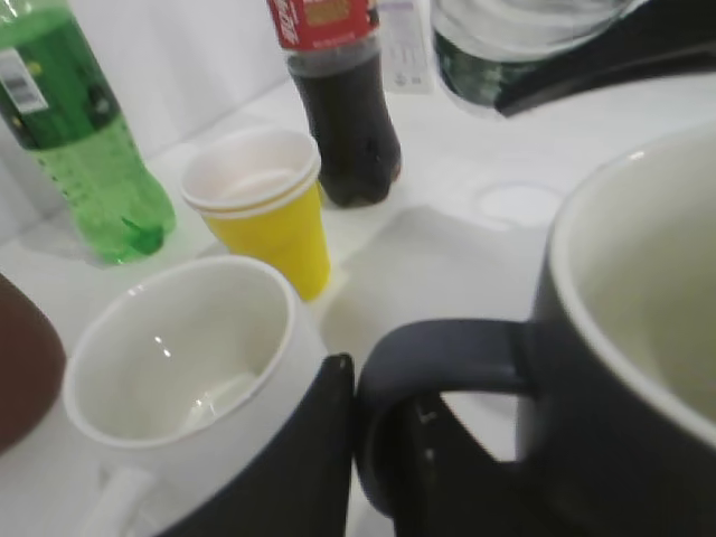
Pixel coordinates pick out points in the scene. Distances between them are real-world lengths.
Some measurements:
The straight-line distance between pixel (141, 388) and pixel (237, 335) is 4.4 centimetres.
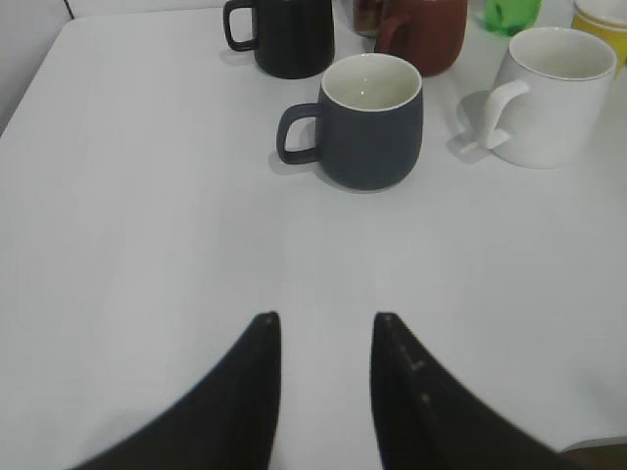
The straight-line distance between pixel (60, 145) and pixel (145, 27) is 22.9 centimetres.
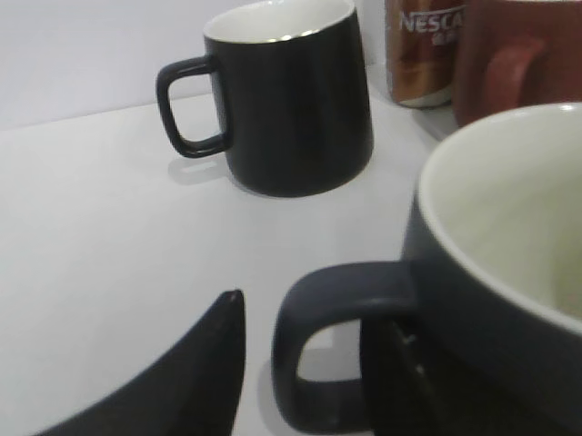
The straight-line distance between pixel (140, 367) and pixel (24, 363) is 5.0 centimetres.
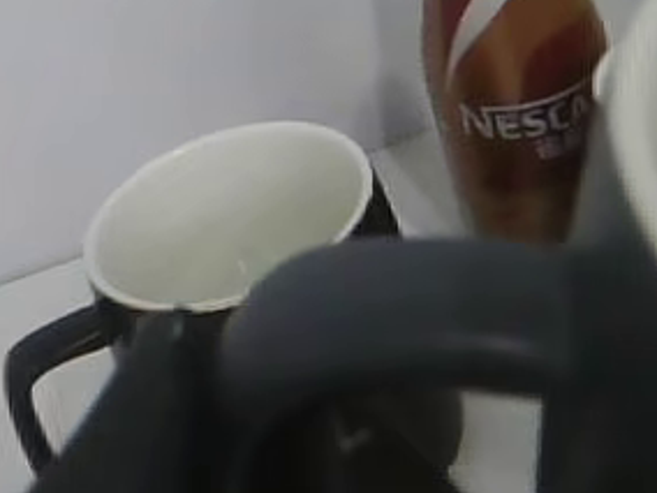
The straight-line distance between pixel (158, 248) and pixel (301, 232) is 4.1 centimetres.
